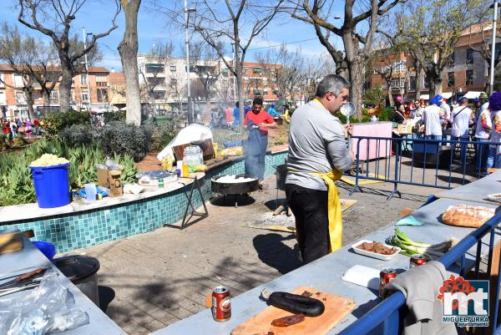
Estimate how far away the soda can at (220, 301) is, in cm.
206.2
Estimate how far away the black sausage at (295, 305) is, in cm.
214.5
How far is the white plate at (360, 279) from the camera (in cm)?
252.7
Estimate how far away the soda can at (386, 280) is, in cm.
225.6
